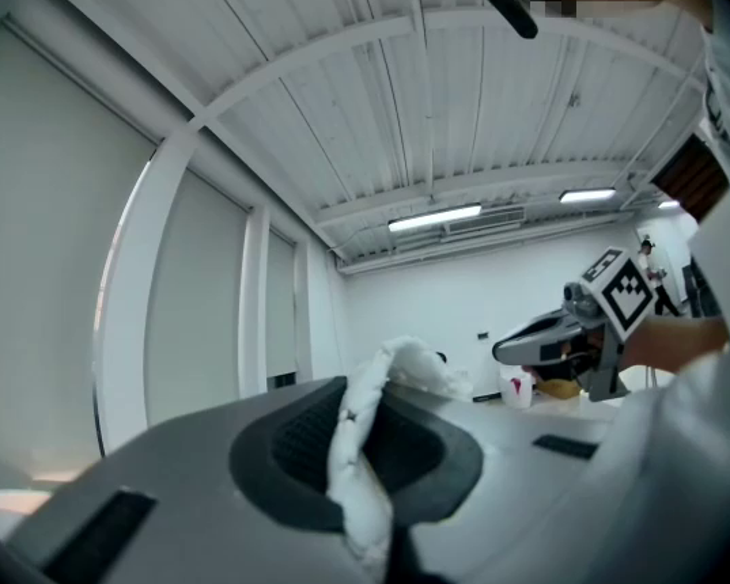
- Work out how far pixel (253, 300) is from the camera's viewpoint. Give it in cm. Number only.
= 151.4
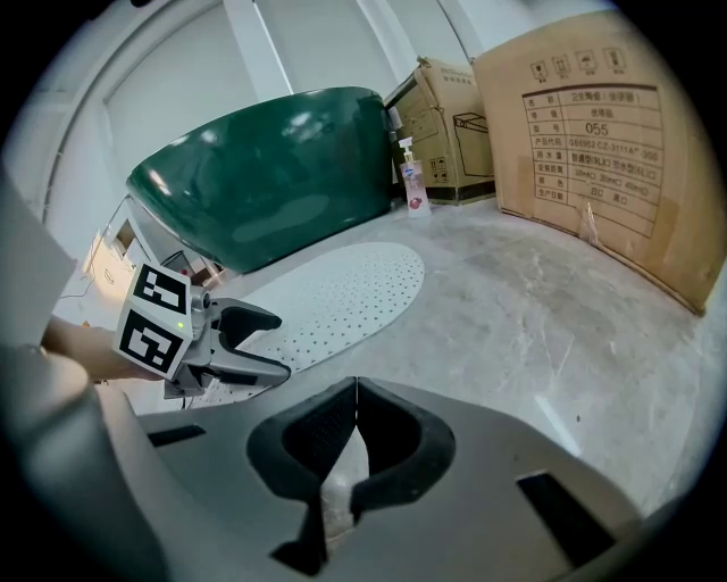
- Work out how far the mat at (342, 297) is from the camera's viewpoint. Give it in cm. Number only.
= 28.5
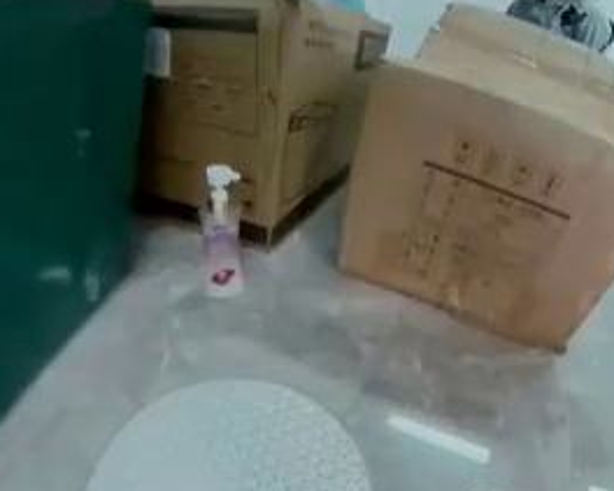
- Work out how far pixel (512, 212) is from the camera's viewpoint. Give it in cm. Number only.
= 55.2
